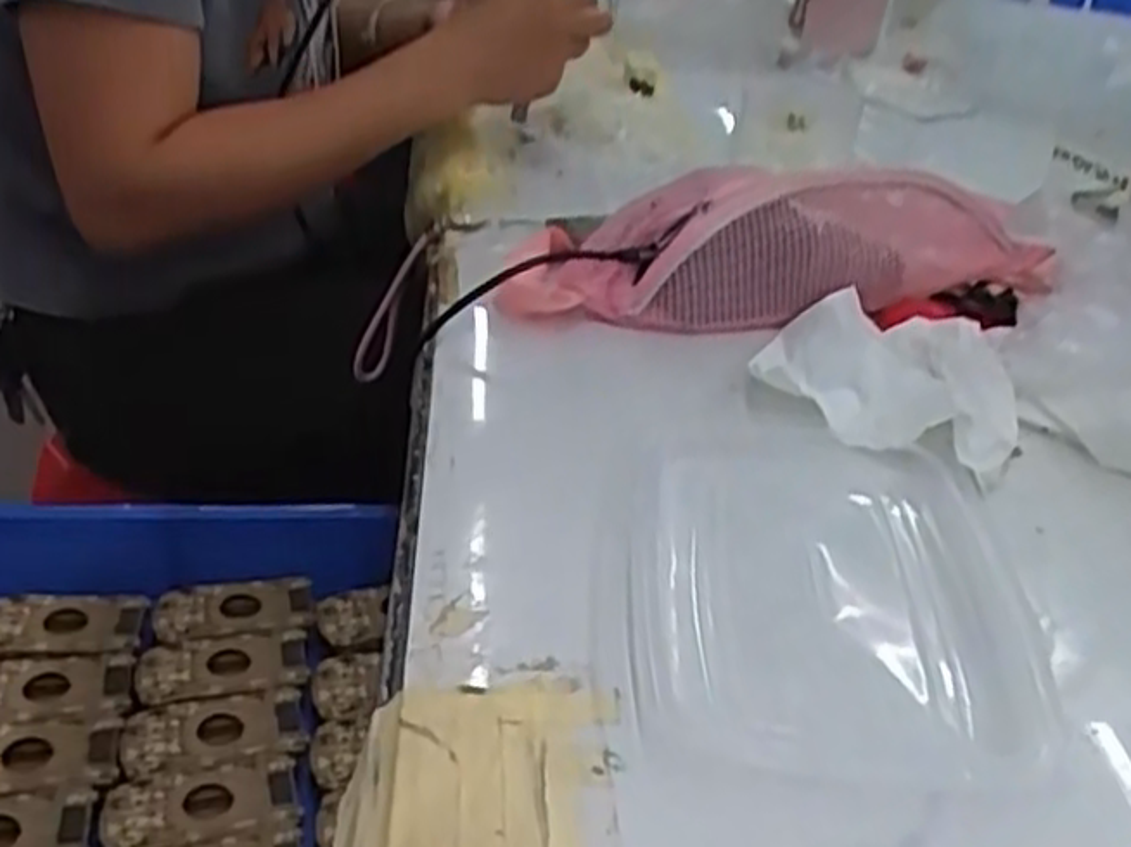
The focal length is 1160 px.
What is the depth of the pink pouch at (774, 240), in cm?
69.6
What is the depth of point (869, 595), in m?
0.464
